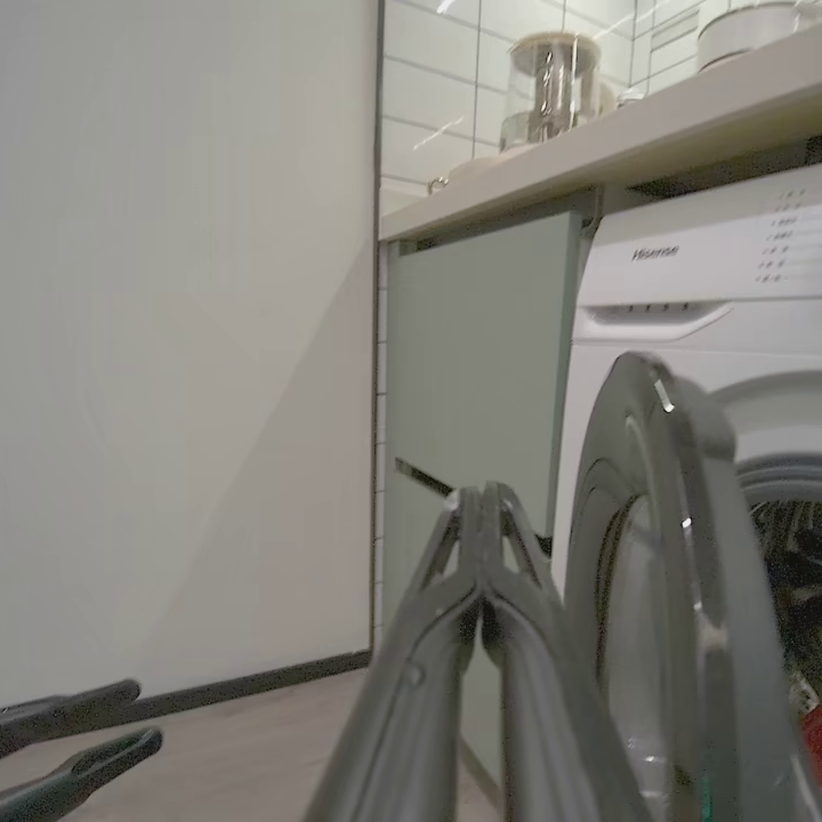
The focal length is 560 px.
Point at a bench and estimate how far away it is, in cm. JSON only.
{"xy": [774, 97], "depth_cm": 38.9}
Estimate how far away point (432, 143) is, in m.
1.09
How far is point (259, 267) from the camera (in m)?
1.02
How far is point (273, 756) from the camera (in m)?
0.90
